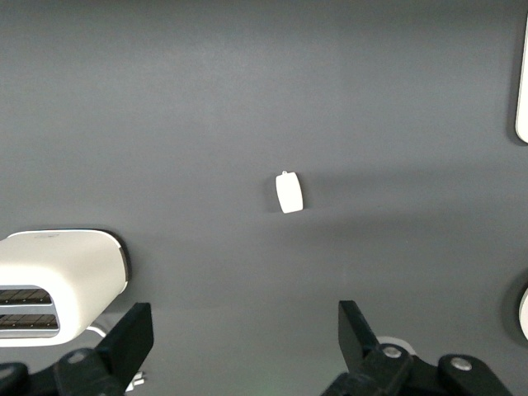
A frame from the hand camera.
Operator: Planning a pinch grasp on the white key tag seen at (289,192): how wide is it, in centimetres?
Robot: Best guess: 3.7 centimetres.
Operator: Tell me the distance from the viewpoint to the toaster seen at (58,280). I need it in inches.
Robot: Approximately 17.2 inches.
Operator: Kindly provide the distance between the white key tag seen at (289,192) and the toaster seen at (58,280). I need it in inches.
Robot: About 14.0 inches.
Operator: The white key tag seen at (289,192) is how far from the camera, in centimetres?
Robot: Somewhere near 51.4 centimetres.
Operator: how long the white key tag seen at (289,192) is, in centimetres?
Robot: I'd say 6.7 centimetres.
